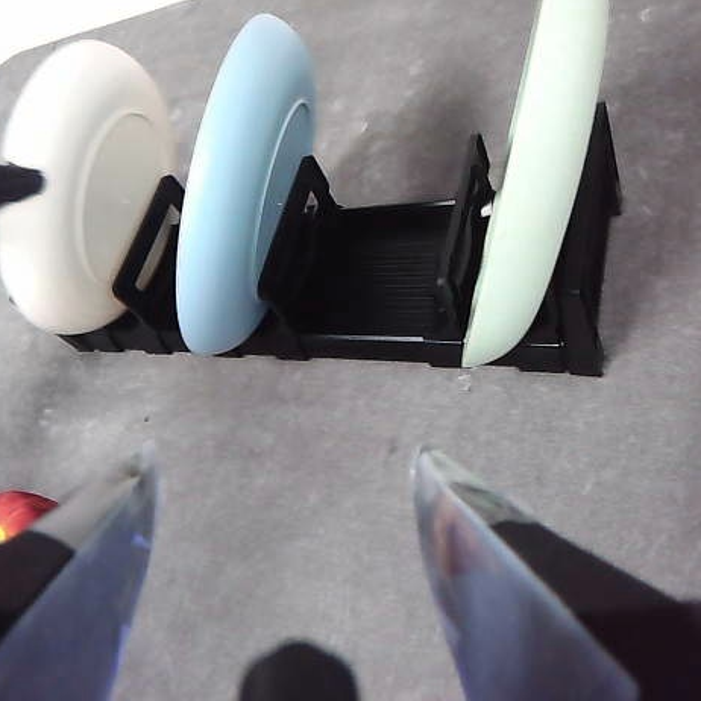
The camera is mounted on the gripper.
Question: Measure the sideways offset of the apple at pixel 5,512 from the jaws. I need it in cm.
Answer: Left: 16.8 cm

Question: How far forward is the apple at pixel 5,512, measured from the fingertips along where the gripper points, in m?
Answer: ~0.229 m

